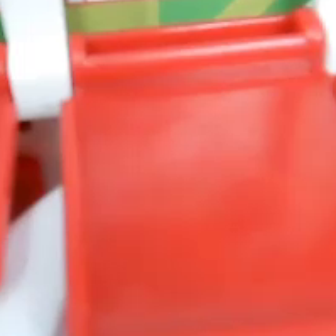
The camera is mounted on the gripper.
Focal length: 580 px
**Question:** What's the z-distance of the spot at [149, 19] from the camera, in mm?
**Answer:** 63

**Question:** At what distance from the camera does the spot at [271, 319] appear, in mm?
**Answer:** 37

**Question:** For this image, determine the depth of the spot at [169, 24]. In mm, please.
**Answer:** 64

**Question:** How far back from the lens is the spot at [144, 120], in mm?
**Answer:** 53

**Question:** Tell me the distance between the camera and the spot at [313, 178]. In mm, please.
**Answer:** 48

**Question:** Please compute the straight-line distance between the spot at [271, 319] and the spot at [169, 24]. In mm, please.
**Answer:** 37

